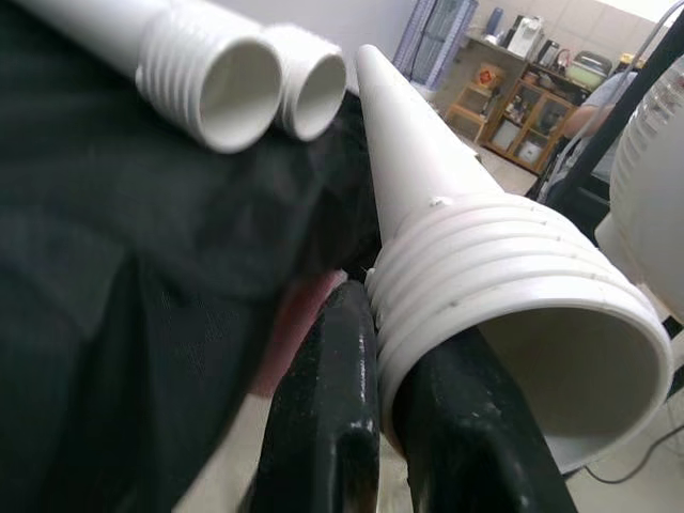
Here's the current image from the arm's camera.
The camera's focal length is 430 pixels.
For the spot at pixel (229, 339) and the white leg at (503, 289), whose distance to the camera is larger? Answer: The spot at pixel (229, 339)
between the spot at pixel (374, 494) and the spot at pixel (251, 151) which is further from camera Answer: The spot at pixel (251, 151)
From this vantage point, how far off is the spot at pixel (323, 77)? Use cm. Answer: 22.7 centimetres
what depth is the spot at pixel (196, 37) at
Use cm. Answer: 15.8 centimetres
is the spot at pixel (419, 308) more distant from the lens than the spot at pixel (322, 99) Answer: No
